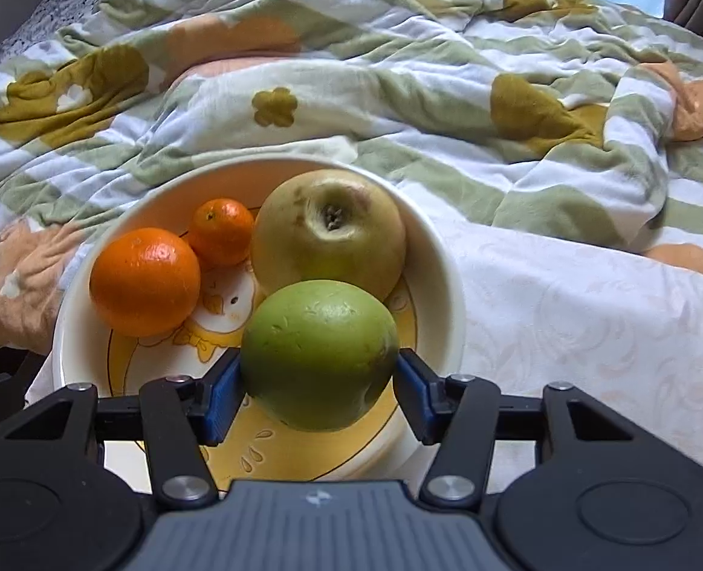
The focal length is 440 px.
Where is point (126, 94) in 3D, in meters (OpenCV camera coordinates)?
(-0.408, -0.345, 0.695)

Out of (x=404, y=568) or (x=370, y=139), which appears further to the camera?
(x=370, y=139)

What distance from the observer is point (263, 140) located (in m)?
0.577

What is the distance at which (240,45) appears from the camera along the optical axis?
66.2cm

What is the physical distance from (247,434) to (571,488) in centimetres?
16.2

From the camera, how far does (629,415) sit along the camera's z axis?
0.185 meters

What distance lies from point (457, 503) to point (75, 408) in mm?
72

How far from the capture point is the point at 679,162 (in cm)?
53.3

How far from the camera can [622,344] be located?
0.671 feet

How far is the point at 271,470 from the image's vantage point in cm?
18.1

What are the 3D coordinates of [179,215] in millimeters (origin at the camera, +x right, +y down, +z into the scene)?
(-99, -40, 244)

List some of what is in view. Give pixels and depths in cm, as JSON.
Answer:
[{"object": "small tangerine", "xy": [222, 231], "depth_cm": 22.1}, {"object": "green round fruit", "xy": [320, 354], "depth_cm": 11.5}, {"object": "big yellow-green pear", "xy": [329, 233], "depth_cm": 18.0}, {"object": "white patterned cloth", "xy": [613, 333], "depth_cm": 20.9}, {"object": "cream bowl", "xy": [69, 339], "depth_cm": 19.4}]

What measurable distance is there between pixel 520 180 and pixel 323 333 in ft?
1.464

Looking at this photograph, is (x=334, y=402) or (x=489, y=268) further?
(x=489, y=268)

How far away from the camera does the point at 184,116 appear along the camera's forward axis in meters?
0.586

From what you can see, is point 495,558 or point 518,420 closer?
point 495,558

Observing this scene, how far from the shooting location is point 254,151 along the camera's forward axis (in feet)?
1.873
